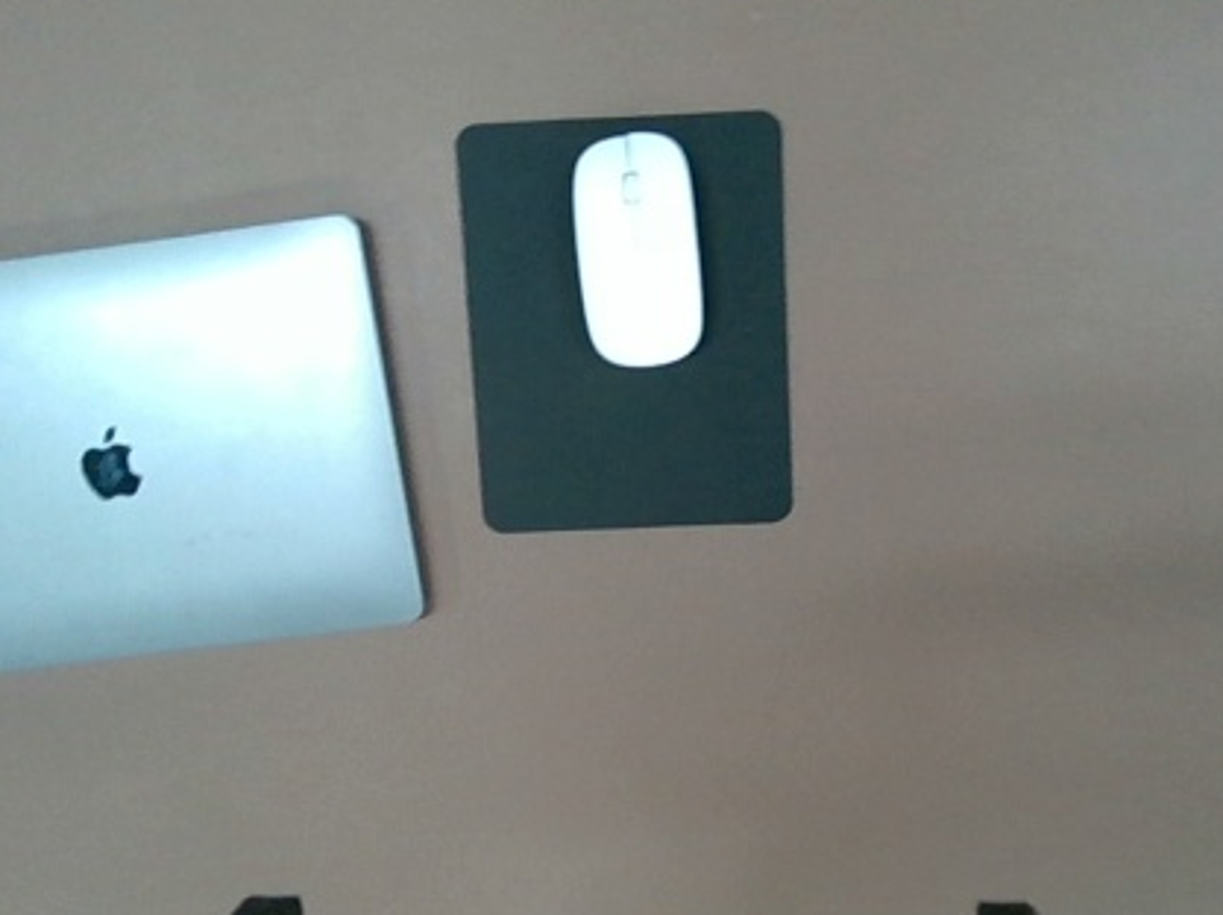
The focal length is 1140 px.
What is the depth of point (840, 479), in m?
0.603
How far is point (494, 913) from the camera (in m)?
0.650
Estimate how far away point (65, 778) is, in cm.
63.4
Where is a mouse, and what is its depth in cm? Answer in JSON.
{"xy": [632, 183], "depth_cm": 55.2}
